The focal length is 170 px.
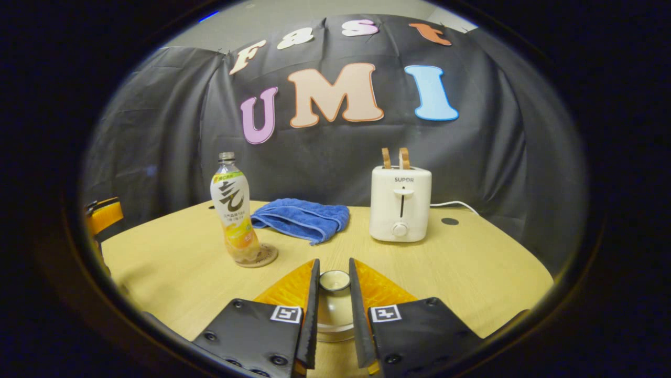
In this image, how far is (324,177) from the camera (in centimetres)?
70.2

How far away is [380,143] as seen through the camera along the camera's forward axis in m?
0.60

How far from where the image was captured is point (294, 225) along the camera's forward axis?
1.339ft

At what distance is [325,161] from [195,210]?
2.103ft

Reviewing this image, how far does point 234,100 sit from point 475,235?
1245mm

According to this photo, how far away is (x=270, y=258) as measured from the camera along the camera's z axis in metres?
0.29

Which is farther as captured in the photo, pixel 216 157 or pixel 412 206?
pixel 216 157

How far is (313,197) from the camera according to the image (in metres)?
0.74

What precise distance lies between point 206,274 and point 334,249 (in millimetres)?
268

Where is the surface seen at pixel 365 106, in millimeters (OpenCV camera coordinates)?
(126, -387, 585)

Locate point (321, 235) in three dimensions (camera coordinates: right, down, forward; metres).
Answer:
(-0.030, 0.114, 0.381)

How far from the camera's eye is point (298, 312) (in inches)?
2.41

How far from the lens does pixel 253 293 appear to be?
185 mm

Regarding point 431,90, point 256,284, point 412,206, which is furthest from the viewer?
point 431,90

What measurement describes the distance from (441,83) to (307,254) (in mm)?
813

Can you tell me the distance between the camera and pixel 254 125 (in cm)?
71.1

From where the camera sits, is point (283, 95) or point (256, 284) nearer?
point (256, 284)

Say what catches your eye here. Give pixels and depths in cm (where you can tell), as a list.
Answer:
- folded blue towel [301, 218]: 41.5 cm
- white toaster [400, 205]: 32.6 cm
- plastic water bottle [233, 210]
- round coaster [268, 256]: 28.9 cm
- teacup lid [334, 281]: 12.4 cm
